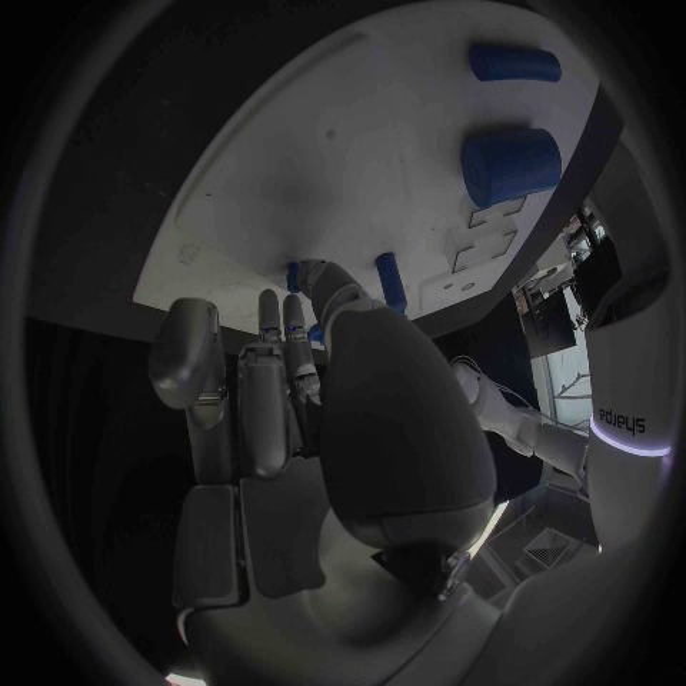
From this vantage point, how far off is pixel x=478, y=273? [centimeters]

22.3 centimeters

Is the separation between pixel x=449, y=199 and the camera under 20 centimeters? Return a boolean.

True

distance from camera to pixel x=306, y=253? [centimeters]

12.0 centimeters

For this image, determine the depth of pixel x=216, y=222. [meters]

0.078 meters

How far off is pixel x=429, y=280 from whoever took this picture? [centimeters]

22.3 centimeters

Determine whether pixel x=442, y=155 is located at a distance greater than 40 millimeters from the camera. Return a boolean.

True

